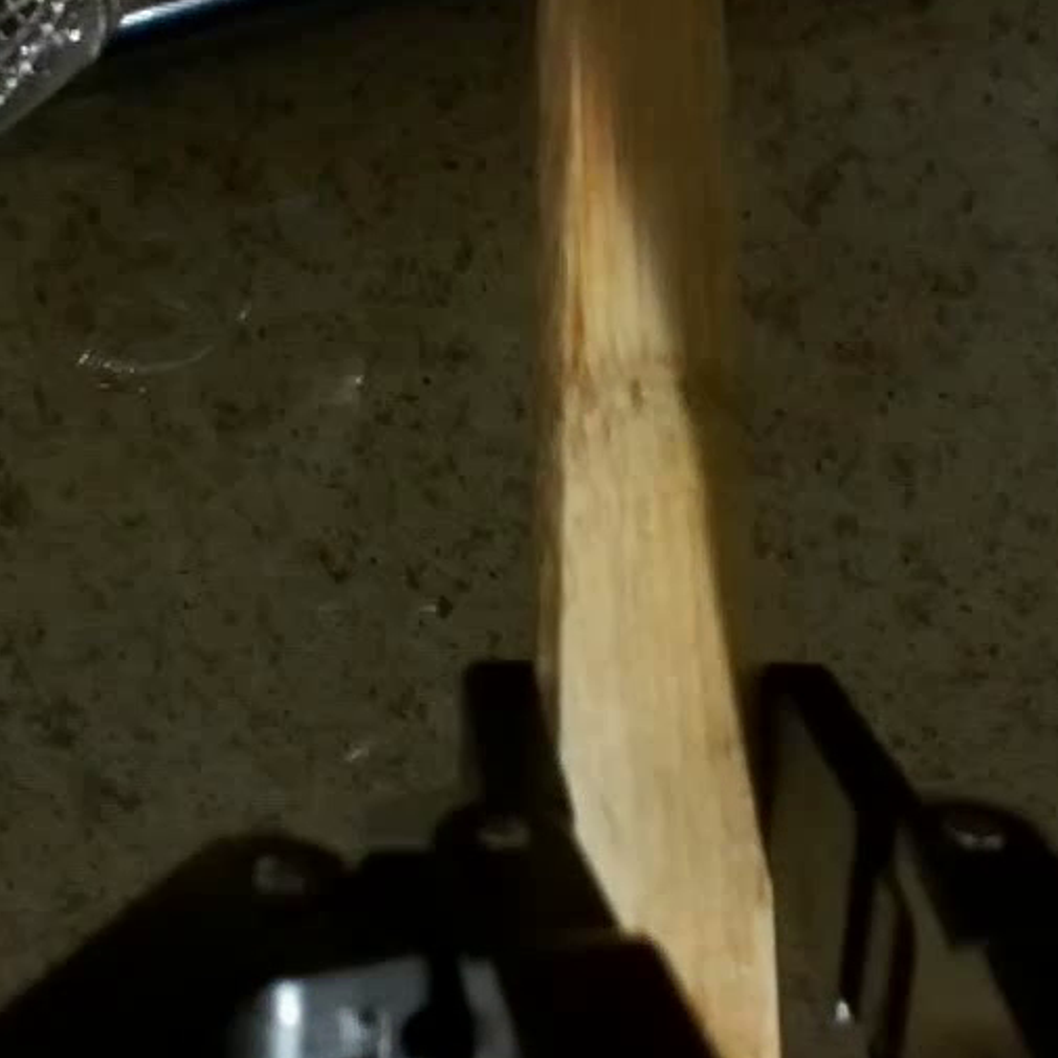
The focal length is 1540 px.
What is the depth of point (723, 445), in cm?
17.6
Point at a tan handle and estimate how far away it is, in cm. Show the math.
Location: (635, 386)
Edges: (543, 477), (735, 467)
Size in the image = sqrt((735 - 543)^2 + (477 - 467)^2) = 192 px
Physical size: about 2.2 cm
Depth = focal length * physical size / size in the image = 1540 * 2.2 / 192 = 17.6 cm
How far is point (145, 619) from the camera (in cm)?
44.0
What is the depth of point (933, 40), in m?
0.450
